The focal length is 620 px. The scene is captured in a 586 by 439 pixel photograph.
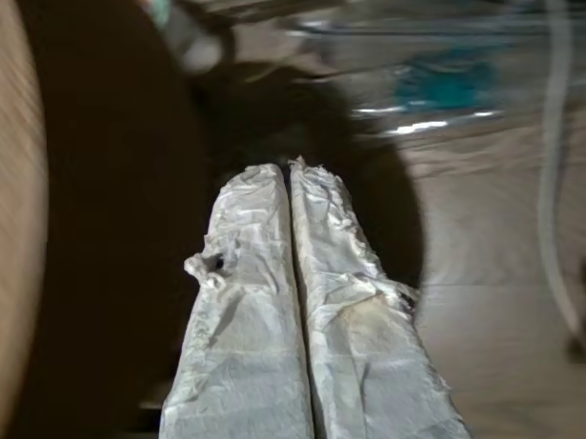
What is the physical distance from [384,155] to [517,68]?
19.3 centimetres

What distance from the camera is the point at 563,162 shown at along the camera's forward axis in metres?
0.729

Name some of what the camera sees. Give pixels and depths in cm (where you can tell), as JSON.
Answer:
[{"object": "white cable", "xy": [554, 163]}, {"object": "wooden floor", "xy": [565, 353], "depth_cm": 73.7}]

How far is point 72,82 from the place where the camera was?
0.828 feet

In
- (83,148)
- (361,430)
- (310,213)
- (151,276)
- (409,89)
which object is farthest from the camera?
(409,89)

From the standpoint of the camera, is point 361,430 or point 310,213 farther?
point 310,213

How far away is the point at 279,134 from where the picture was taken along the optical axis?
0.833 metres

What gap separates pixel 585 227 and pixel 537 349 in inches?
5.94

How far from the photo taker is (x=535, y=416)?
750mm

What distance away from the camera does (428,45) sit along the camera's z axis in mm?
621

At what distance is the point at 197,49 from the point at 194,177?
22.30 inches

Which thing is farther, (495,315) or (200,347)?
(495,315)

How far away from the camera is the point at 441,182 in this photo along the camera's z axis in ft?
2.522

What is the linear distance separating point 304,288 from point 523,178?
704 millimetres

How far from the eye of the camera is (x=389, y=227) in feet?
2.592

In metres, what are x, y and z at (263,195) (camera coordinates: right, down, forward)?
(-0.006, -0.004, 0.107)

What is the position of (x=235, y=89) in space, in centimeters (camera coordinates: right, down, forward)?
(-8.4, -18.1, 85.2)

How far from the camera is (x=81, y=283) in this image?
253 millimetres
